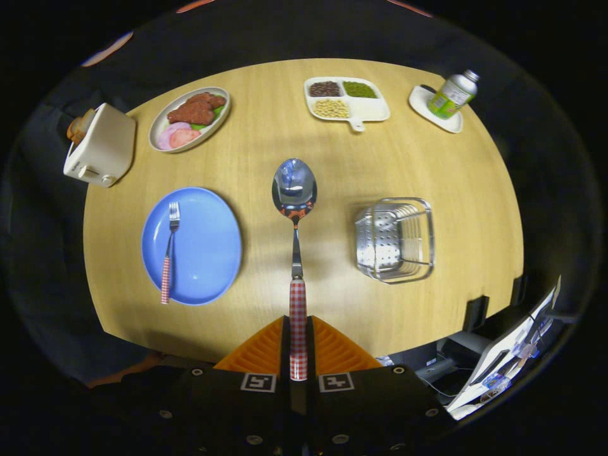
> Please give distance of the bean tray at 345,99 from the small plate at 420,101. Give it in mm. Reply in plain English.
~187 mm
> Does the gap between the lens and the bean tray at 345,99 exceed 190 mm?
yep
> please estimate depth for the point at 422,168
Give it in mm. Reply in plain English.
It's 312 mm away.
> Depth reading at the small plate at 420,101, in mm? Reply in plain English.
324 mm from the camera.
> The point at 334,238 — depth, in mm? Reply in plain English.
It's 307 mm away.
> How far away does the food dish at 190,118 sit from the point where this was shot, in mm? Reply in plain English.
321 mm or so.
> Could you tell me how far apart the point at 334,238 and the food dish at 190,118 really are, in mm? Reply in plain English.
Best guess: 391 mm.
